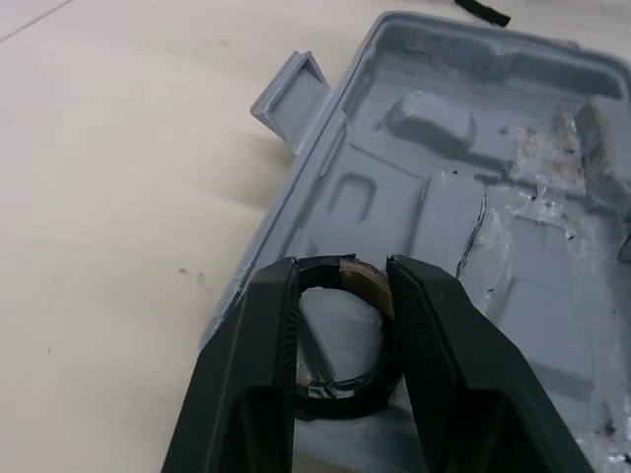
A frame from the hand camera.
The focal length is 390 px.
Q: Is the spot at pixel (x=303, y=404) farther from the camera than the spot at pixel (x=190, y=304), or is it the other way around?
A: the spot at pixel (x=190, y=304)
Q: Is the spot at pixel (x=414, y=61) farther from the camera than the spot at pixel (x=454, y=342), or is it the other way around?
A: the spot at pixel (x=414, y=61)
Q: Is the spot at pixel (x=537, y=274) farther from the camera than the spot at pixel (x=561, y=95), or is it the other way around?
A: the spot at pixel (x=561, y=95)
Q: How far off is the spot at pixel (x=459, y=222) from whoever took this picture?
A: 127 mm
